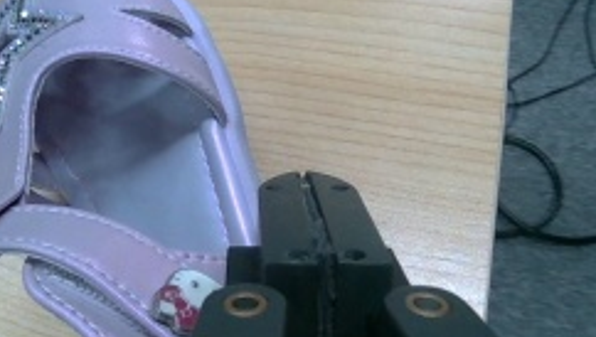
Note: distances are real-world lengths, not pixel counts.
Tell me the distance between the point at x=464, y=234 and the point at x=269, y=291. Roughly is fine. Approx. 10 centimeters.
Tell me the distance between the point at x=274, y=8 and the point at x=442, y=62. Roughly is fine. Approx. 7 centimeters.
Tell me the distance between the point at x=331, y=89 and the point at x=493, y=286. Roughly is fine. Approx. 69 centimeters.
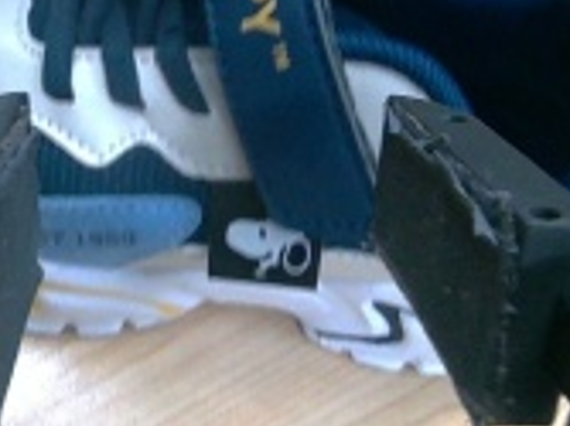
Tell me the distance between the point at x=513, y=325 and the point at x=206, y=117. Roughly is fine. Approx. 7 centimeters.
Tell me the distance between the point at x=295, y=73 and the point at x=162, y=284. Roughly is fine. Approx. 6 centimeters.
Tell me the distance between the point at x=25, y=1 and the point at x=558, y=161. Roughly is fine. Approx. 11 centimeters.
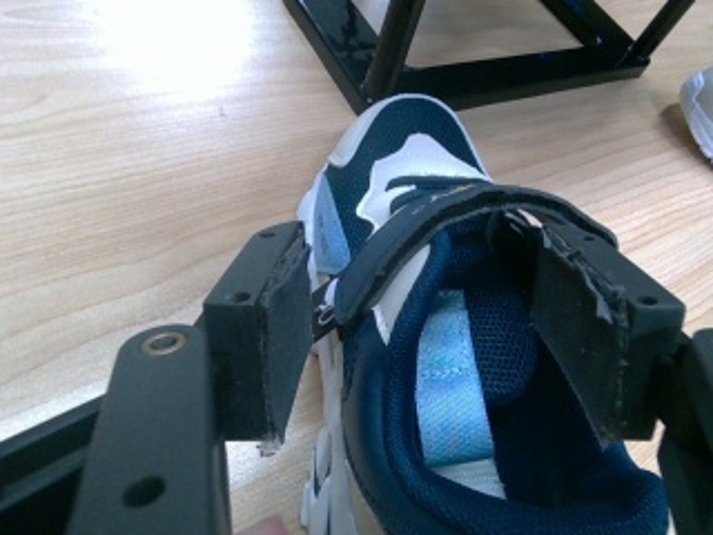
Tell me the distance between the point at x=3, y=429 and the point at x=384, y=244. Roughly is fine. Approx. 14 centimeters.
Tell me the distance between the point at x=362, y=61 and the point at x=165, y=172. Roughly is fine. Approx. 13 centimeters.
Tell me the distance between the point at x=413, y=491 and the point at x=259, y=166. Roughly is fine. Approx. 18 centimeters.
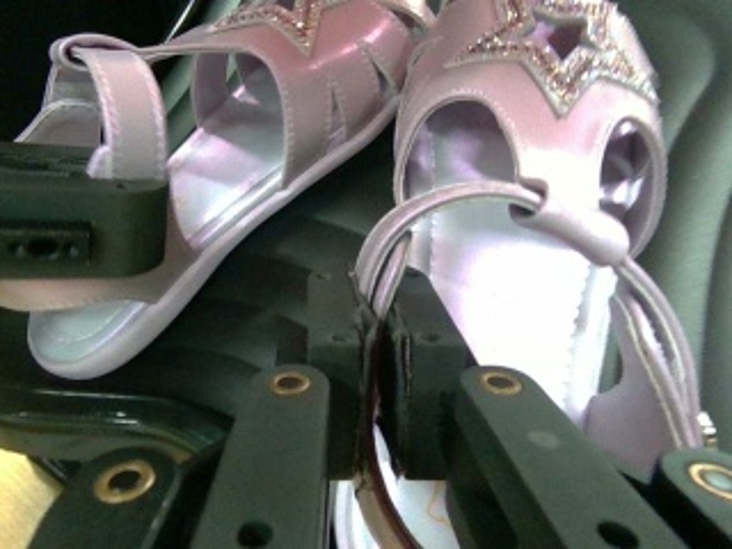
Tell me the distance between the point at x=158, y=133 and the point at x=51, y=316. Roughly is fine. Approx. 8 centimeters.
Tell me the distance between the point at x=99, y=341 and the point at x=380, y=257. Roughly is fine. Approx. 10 centimeters.
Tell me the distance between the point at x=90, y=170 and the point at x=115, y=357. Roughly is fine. Approx. 6 centimeters.
